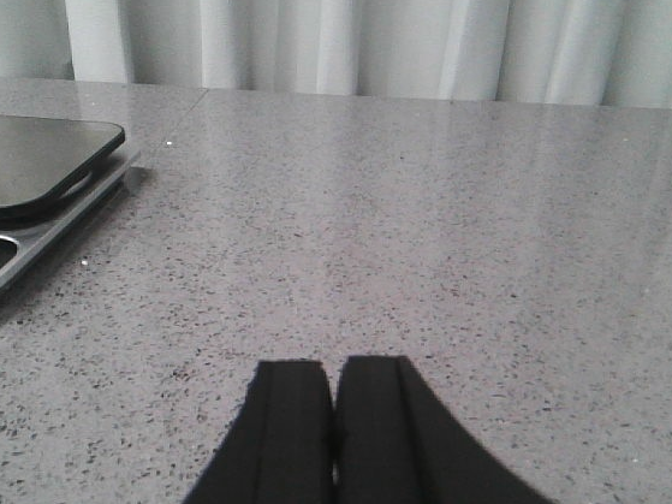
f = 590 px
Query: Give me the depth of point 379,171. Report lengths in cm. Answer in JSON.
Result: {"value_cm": 46.0}
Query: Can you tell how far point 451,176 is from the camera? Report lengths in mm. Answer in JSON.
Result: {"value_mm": 461}
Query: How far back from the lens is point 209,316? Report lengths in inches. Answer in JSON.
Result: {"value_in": 10.9}
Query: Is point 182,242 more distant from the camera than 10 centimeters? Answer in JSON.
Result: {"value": true}
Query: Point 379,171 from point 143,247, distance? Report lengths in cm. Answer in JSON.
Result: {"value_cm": 20.0}
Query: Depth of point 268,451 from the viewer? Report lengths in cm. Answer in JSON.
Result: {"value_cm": 8.0}
